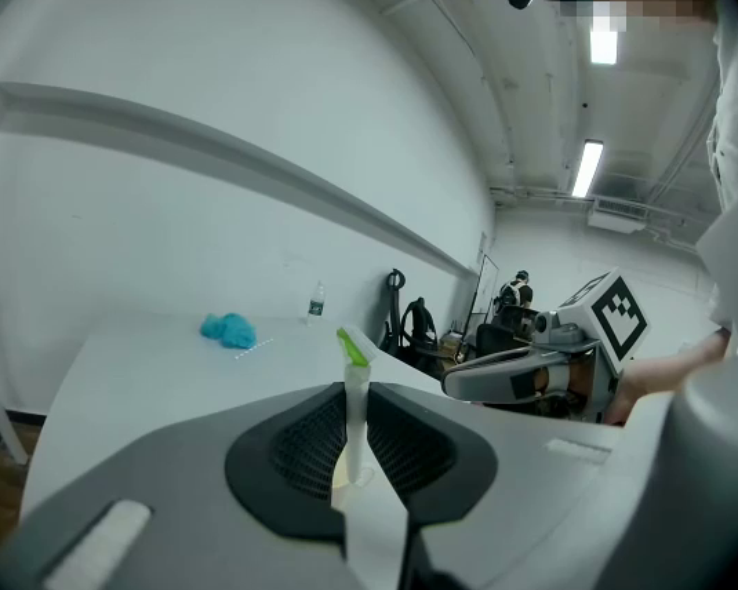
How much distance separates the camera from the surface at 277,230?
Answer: roughly 96.5 centimetres
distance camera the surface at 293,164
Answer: roughly 80.5 centimetres
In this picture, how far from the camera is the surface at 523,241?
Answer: roughly 350.9 centimetres
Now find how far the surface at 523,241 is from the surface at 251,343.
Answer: roughly 461.1 centimetres
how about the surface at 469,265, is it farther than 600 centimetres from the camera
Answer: no
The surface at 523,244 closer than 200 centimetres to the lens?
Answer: no
